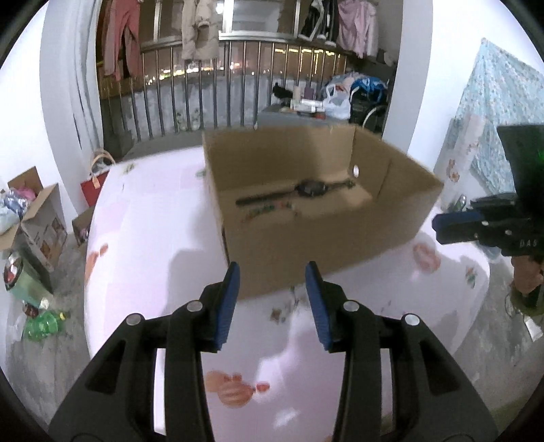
What's the z-distance of point (232,89) from the camera (cm)? Roughly is fine.
Approximately 181 cm.
How far off is point (145,72) from whoever took this picture (cm)? Roughly is fine.
Approximately 135 cm.
Checking: how far is point (432,91) from my camera right now (cm)? Roughly is fine.
Approximately 84 cm.
Length of the straight line joining point (145,72) and point (432,91) (cm)? Roughly is fine.
Approximately 236 cm.
Point (164,144): less than 94 cm from camera? Answer yes or no.
No.
How far from the camera would you say point (297,107) is (cm)? Roughly is fine.
Approximately 115 cm.
Is point (339,274) out past 59 cm from the camera? Answer yes or no.
No.
What is the distance between the camera and point (129,303) (cm)? Roughly is fine.
Approximately 18 cm.
